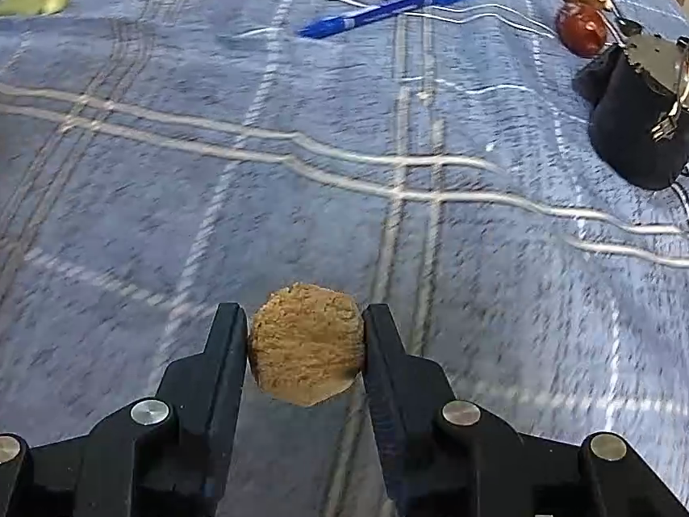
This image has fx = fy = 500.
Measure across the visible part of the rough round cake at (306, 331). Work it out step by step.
Physical size: about 3.0 cm
Edges: (306, 283), (306, 406)
Size in pixels = 406 - 283 = 123 px
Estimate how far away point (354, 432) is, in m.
0.135
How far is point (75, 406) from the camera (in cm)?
13.7
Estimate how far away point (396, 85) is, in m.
0.236
